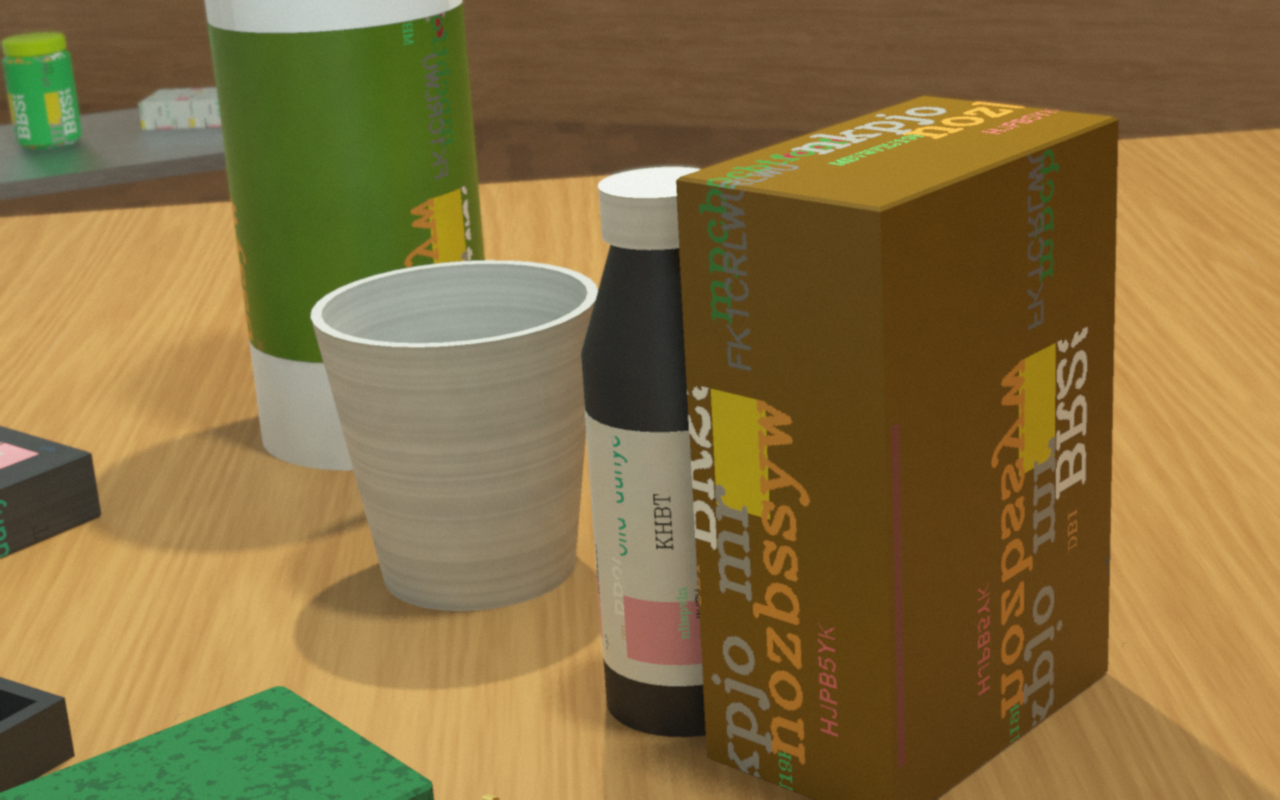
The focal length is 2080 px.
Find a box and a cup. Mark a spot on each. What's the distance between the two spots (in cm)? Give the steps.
Box: at (900, 439), depth ≈ 46.2 cm
Cup: at (464, 424), depth ≈ 59.0 cm
Gap across the image ≈ 10.8 cm
Depth gap = 59.0 - 46.2 = 12.8 cm
Straight-line distance = √(gap across the image² + depth gap²) = √(10.8² + 12.8²) = 16.7 cm
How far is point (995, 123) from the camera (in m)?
0.508
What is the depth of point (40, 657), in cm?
60.7
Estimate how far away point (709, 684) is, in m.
0.519
